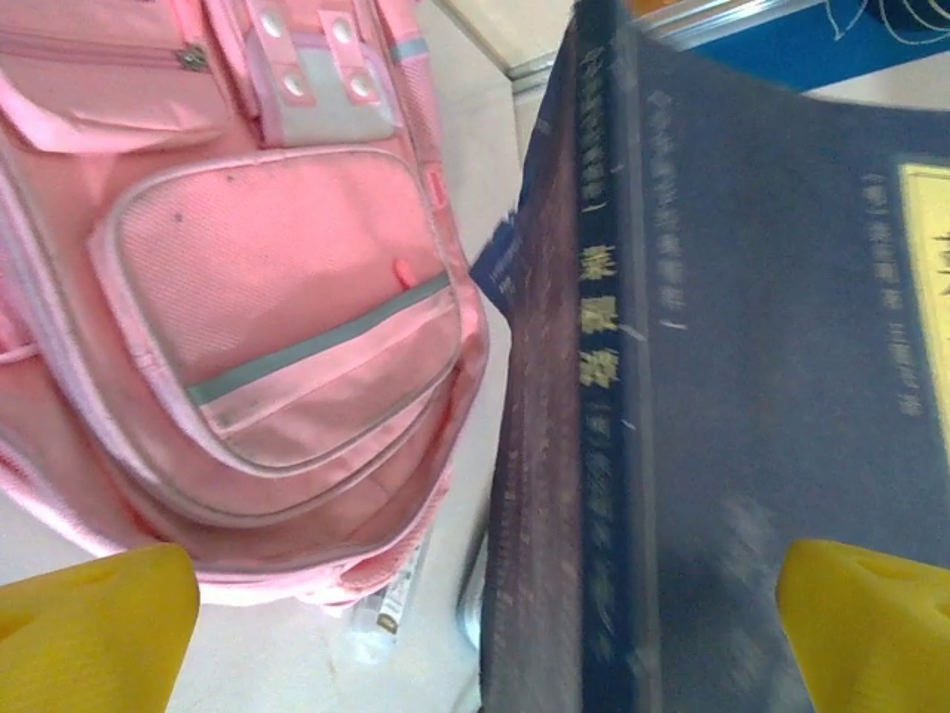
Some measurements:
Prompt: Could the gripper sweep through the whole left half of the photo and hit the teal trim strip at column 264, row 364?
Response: yes

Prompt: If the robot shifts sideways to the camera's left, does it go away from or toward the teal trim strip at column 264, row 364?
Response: toward

